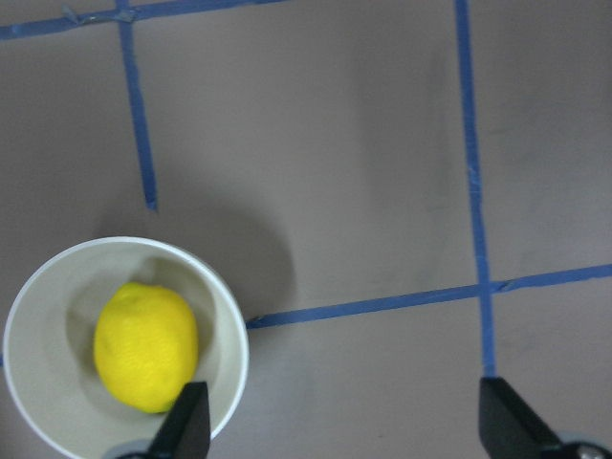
Question: Is the lemon on the gripper's right or left side?
Answer: left

Question: Depth estimate for the lemon, please.
Answer: 28.6 cm

